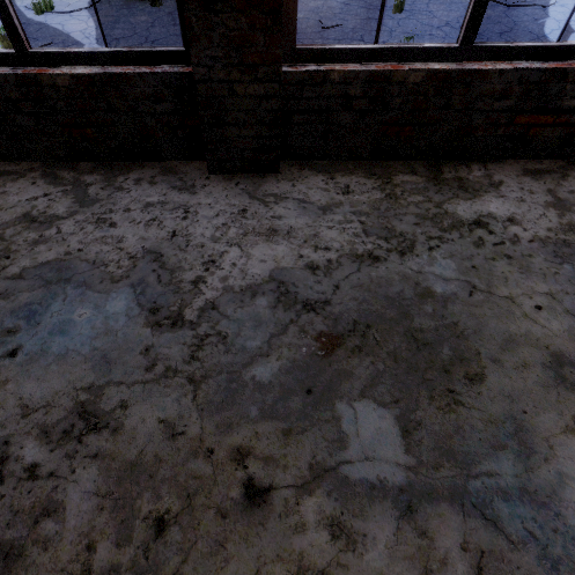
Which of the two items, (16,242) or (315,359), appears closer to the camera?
(315,359)

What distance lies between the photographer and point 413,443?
172 centimetres

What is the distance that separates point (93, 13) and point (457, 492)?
1353 cm

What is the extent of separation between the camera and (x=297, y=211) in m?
2.84

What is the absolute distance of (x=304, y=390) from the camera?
6.14ft

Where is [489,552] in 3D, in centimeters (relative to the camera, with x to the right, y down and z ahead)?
(79, 104, 145)

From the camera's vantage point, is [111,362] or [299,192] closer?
[111,362]

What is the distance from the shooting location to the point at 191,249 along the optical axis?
253 centimetres

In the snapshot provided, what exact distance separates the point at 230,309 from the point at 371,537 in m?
1.33

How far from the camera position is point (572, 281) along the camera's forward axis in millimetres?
2436

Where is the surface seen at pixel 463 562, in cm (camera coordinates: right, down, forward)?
(68, 107, 142)

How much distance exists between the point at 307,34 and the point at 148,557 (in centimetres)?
1060

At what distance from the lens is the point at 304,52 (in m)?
2.80

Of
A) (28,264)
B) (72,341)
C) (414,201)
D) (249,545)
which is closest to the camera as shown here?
(249,545)

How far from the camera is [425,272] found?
2.45 metres

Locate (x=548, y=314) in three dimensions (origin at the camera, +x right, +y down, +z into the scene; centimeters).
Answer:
(151, 16, 226)

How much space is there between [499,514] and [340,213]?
2.03 m

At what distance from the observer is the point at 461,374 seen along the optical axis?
1.97m

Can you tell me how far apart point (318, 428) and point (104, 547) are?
1022mm

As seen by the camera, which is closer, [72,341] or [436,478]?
[436,478]

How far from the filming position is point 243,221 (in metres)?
2.74

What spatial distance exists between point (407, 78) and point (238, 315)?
214 cm

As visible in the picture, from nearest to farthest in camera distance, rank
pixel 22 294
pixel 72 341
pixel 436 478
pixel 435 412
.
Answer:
pixel 436 478 → pixel 435 412 → pixel 72 341 → pixel 22 294
